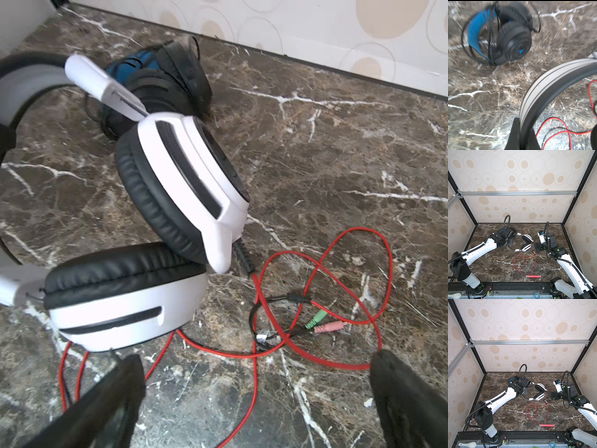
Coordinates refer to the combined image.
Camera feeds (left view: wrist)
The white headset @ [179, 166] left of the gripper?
Yes
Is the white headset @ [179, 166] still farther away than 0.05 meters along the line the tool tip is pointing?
Yes
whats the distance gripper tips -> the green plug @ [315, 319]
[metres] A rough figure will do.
0.22
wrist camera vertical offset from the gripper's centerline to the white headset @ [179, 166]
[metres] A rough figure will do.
0.05 up
